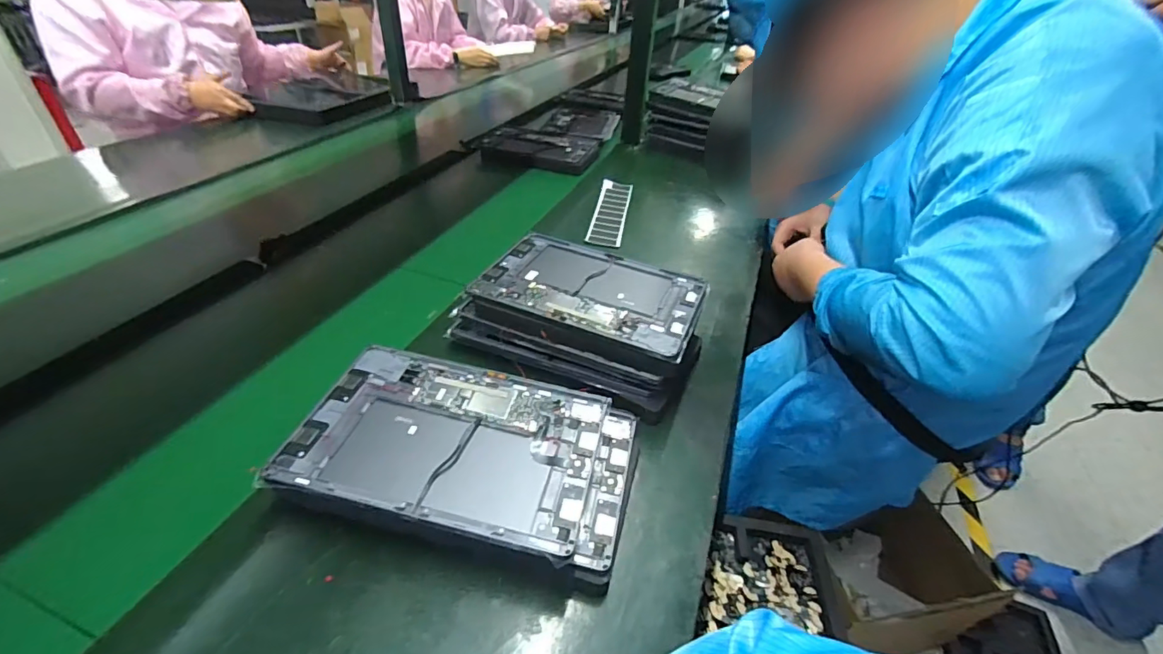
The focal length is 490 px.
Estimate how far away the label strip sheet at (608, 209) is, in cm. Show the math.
Opposite edges: (616, 182), (601, 246)
Real size ≈ 12.9 cm
Size in pixels = √((616 - 601)² + (246 - 182)²) = 66 px
Distance = focal length · real size / size in pixels = 490 · 12.9 / 66 = 95.8 cm
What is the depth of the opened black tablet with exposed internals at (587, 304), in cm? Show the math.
Opposite edges: (480, 274), (694, 336)
Real size ≈ 27.7 cm
Size in pixels = √((694 - 480)² + (336 - 274)²) = 223 px
Distance = focal length · real size / size in pixels = 490 · 27.7 / 223 = 60.9 cm
